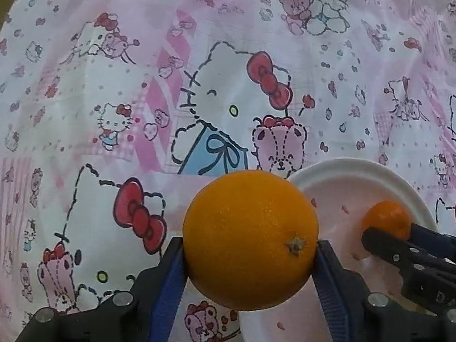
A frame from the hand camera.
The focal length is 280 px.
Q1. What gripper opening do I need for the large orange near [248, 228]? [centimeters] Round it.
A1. 5 cm

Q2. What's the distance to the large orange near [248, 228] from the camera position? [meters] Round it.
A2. 0.10 m

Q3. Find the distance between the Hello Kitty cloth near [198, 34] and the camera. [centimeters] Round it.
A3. 24 cm

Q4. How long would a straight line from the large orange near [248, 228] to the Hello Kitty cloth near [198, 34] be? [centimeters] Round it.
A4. 21 cm

